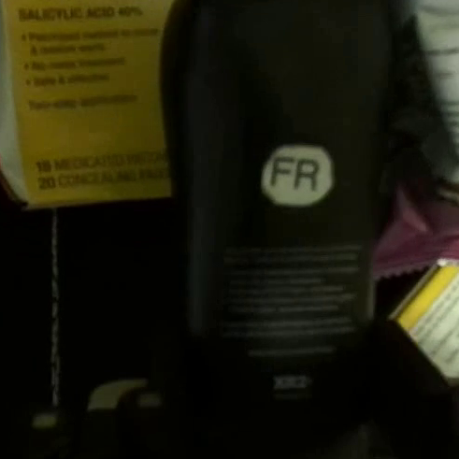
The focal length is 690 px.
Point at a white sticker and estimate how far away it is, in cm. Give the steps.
Position in the image: (295, 175)
Endpoints: (262, 176), (333, 176)
Apparent size = 333 - 262 = 71 px
Real size ≈ 1.4 cm
Distance = focal length × real size / apparent size = 690 × 1.4 / 71 = 13.6 cm
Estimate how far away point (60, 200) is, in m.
0.183
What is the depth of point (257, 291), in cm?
14.2
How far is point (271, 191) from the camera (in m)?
0.135
